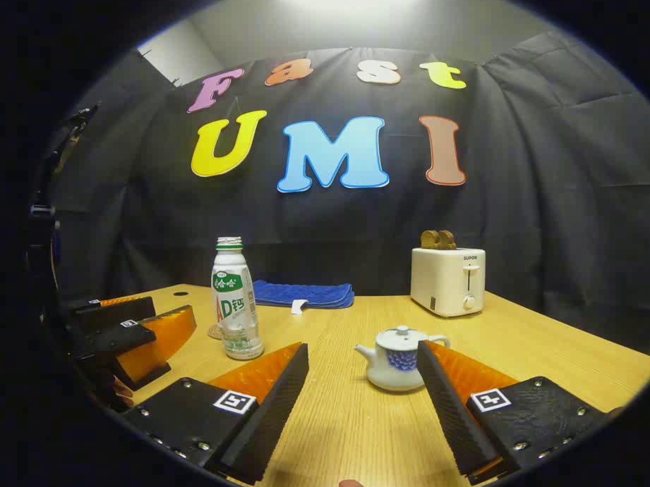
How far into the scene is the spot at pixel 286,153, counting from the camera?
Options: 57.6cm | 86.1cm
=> 57.6cm
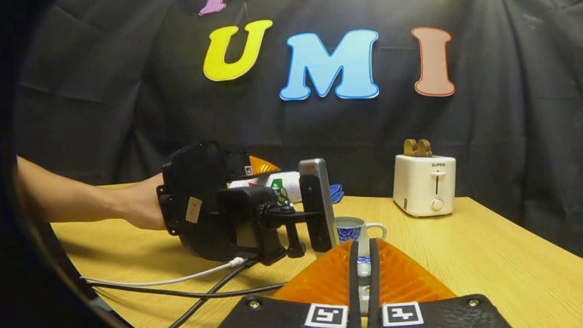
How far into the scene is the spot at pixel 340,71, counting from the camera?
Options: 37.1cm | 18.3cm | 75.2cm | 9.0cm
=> 75.2cm
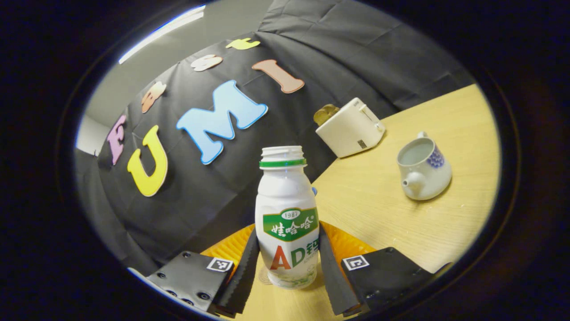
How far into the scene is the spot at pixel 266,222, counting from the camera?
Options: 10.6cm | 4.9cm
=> 10.6cm
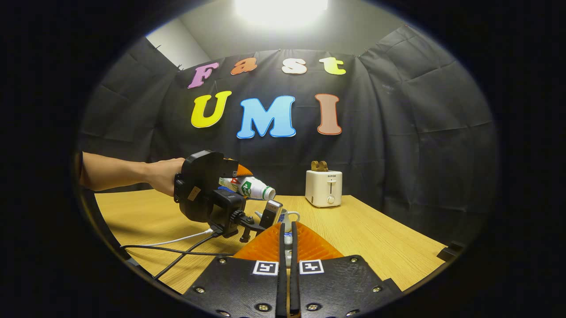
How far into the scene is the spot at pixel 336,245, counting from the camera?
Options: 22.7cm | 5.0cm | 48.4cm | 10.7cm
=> 22.7cm
